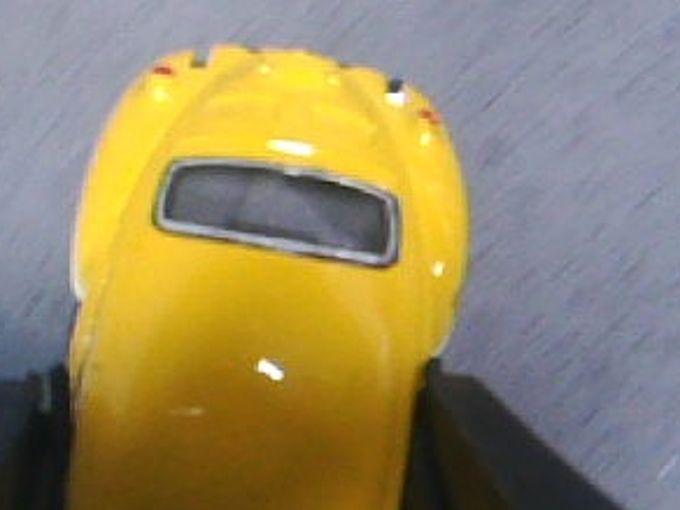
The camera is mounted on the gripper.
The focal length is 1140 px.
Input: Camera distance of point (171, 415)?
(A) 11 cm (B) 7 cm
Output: A
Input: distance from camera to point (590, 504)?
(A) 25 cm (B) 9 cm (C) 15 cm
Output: B
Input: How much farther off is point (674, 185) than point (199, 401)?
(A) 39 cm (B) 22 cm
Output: B
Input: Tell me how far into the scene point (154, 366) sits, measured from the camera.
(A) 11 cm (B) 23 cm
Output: A
